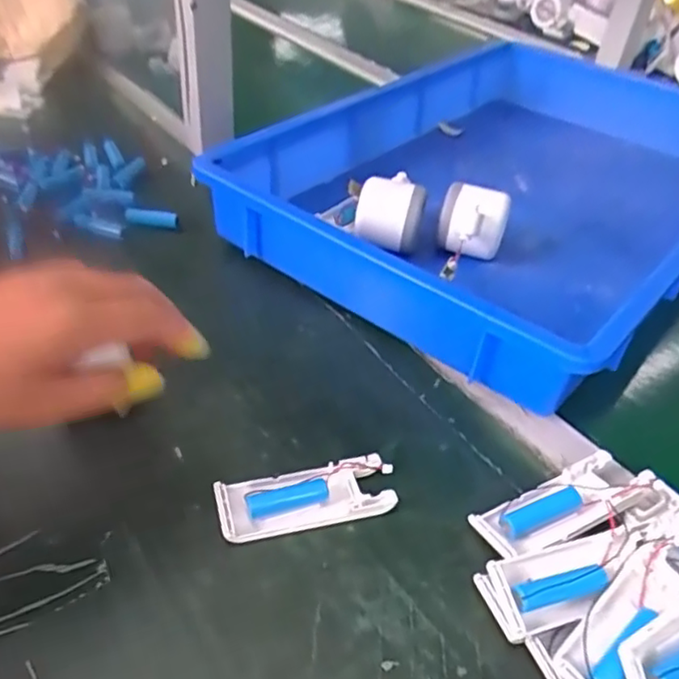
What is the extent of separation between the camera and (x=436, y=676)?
0.31 meters

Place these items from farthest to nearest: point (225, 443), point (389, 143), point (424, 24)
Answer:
point (424, 24)
point (389, 143)
point (225, 443)

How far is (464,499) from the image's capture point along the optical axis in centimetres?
39.2

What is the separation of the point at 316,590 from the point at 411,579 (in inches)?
2.13

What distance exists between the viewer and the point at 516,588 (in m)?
0.32

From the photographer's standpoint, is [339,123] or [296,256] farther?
[339,123]

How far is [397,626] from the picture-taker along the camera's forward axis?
33.1 centimetres

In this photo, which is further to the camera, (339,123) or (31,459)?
(339,123)

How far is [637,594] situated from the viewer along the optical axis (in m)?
0.33

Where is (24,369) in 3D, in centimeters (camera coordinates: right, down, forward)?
(-14.1, 1.4, 27.9)

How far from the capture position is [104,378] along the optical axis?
311mm

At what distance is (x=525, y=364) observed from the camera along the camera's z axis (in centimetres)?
42.3

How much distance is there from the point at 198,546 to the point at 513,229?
1.395 feet

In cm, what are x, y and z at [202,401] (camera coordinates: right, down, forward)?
(-9.7, 4.4, 44.4)

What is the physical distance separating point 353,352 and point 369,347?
13 mm

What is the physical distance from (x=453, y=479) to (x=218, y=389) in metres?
0.18

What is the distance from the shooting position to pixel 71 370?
0.962ft

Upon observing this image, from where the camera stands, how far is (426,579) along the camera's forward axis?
13.85 inches

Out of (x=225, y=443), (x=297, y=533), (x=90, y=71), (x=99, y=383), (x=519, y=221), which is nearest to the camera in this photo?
(x=99, y=383)

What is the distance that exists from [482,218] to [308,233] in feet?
0.48

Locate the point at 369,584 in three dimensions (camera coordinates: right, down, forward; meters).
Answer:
(0.017, 0.137, 0.348)

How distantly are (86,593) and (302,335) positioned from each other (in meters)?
0.25

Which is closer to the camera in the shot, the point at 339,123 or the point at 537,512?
the point at 537,512
